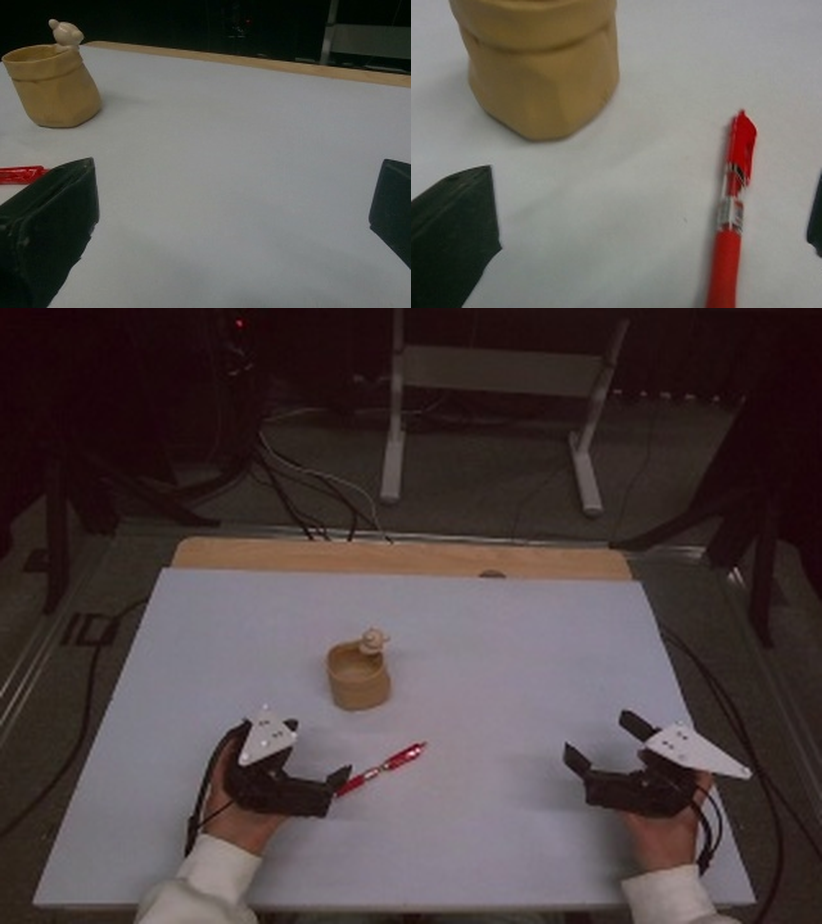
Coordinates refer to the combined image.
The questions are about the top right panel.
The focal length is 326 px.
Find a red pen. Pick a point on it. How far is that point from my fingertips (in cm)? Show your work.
Where the fingertips would meet: at (649, 189), depth ~ 11.4 cm
Red pen: at (731, 226), depth ~ 15.2 cm
Forward = object depth - fingertip depth = 15.2 - 11.4 = 3.8 cm
Right of the fingertips ~ 4.2 cm
Down from the fingertips ~ 2.0 cm
Total distance = sqrt(forward**2 + right**2 + down**2) = sqrt(3.8**2 + 4.2**2 + 2.0**2) = 6.0 cm
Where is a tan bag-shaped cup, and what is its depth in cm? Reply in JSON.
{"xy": [537, 56], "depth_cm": 13.9}
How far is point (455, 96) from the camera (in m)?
0.21
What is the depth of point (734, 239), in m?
0.15
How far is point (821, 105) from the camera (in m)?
0.23
